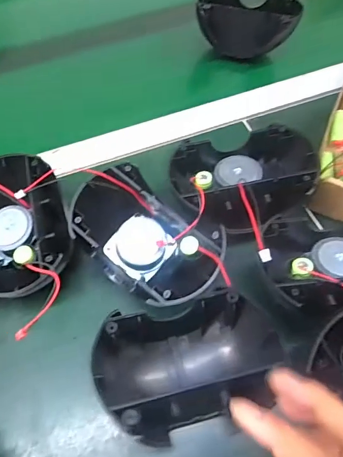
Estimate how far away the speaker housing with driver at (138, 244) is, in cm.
34.0
